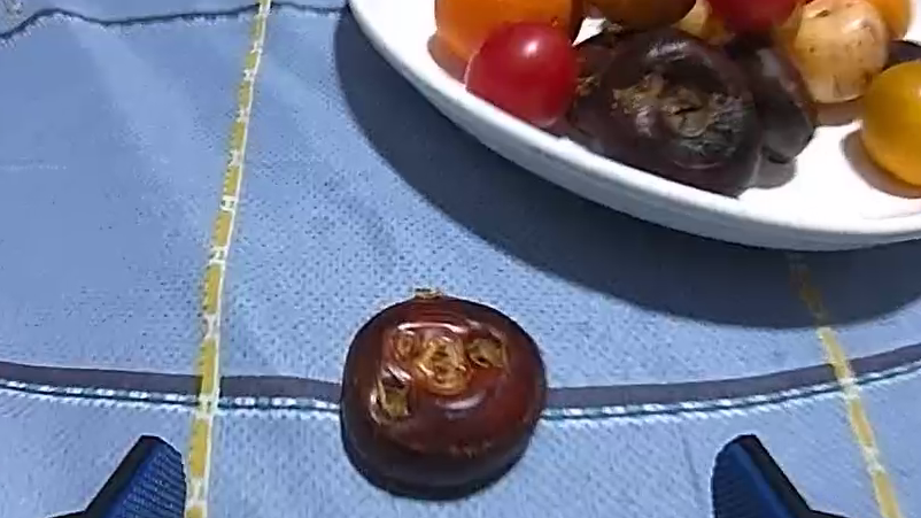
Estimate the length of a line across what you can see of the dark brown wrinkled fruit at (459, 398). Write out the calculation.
Actual span ~ 4.0 cm
Opposite edges: (342, 387), (544, 407)
Span in the image = sqrt((544 - 342)**2 + (407 - 387)**2) = 203 px
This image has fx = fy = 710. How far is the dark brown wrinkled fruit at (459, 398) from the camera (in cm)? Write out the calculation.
Distance from the camera = focal length * actual span / span in the image = 710 * 4.0 / 203 = 14.0 cm
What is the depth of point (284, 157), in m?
0.207
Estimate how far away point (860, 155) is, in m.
0.201
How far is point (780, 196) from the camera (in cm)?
19.0
